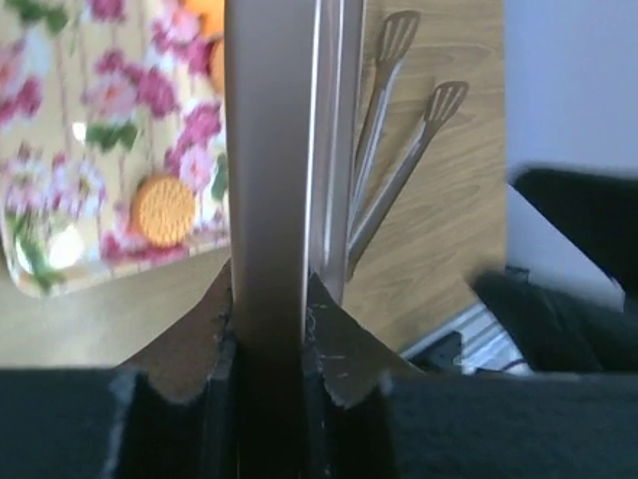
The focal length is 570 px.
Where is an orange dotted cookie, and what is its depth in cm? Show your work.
Pixel: (165, 203)
Endpoints: (141, 233), (187, 187)
Size in pixels = √((187 − 141)² + (233 − 187)²) = 65 px
Real size ≈ 4.6 cm
Distance = focal length × real size ÷ size in pixels = 570 × 4.6 ÷ 65 = 40.3 cm
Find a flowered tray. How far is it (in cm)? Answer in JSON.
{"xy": [94, 94], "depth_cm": 36.1}
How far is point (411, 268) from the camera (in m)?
0.642
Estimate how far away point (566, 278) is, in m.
0.817
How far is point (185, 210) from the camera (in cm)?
40.4
